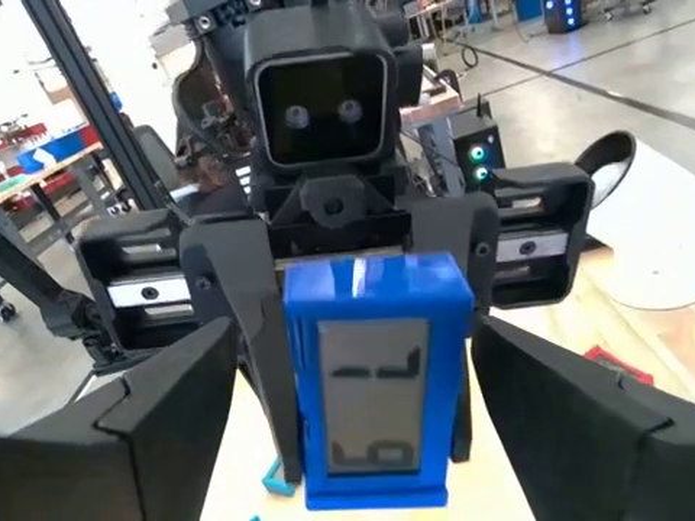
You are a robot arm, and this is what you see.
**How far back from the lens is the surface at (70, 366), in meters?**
2.85

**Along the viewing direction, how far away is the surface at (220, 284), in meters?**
0.15

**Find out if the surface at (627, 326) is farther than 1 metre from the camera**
No.

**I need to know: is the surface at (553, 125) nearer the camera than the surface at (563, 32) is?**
Yes.

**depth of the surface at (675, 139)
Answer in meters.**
2.76

